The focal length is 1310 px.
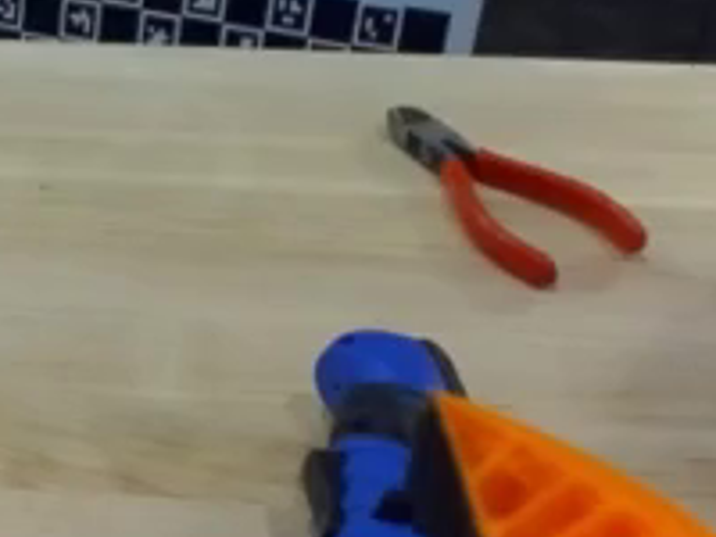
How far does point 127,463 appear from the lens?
0.408 meters

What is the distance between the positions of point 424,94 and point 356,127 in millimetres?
48

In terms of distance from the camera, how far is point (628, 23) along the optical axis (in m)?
3.059

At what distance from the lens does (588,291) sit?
20.42 inches

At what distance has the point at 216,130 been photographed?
23.22 inches

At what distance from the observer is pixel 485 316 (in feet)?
1.632

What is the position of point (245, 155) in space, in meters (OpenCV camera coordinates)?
(-0.049, -0.049, 0.574)

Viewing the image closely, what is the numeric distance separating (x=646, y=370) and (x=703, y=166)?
0.513 ft

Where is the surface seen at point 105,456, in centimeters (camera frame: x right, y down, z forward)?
(-8.0, 6.0, 40.9)

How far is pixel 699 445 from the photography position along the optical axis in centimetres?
45.3

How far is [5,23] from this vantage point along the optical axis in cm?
164.1

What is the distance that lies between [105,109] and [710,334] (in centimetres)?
27.2

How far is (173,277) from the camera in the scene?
0.495 metres

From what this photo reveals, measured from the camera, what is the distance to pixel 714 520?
42.6 centimetres

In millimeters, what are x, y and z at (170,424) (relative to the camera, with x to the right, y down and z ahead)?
(-61, 51, 425)
